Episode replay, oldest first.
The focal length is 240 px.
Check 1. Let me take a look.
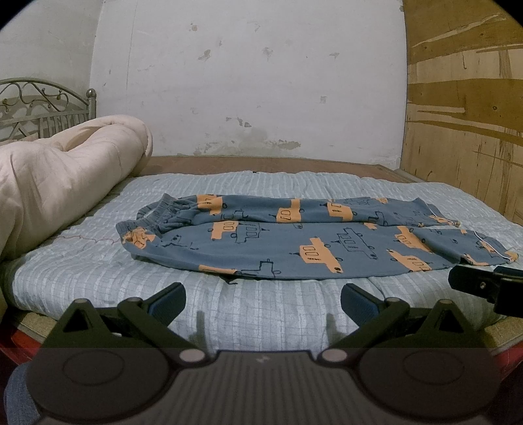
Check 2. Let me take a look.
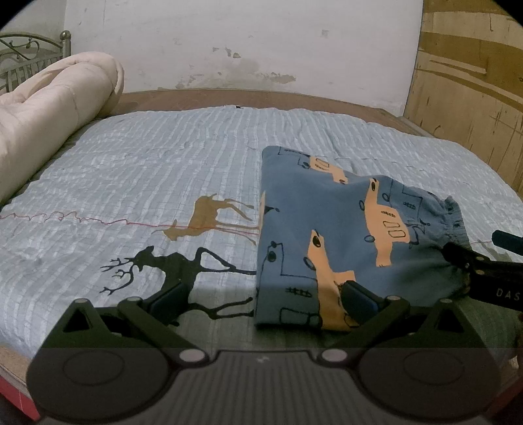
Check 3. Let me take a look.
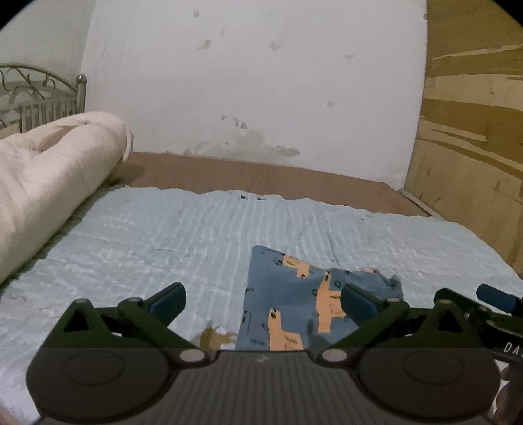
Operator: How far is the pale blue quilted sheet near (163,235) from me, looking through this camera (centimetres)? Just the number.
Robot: 43.7
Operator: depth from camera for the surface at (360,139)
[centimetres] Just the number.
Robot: 132.8
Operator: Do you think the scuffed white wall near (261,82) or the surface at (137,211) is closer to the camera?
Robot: surface at (137,211)
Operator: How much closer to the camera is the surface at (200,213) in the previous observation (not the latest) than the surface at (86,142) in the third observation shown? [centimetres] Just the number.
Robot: 28.3
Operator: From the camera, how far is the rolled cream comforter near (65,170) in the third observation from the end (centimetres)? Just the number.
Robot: 35.8
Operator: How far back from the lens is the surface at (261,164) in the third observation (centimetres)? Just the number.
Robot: 132.1
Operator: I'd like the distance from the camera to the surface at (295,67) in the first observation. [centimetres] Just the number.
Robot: 130.2
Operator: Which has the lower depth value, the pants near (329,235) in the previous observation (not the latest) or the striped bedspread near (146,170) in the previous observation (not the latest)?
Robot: pants
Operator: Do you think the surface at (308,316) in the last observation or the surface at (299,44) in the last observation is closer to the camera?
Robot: surface at (308,316) in the last observation
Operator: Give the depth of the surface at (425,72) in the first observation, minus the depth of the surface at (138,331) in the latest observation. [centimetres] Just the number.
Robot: 95.5
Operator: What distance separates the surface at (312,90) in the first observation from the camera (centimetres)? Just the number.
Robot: 135.8
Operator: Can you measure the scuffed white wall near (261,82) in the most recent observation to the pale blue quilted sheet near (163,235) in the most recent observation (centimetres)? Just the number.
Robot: 115.5
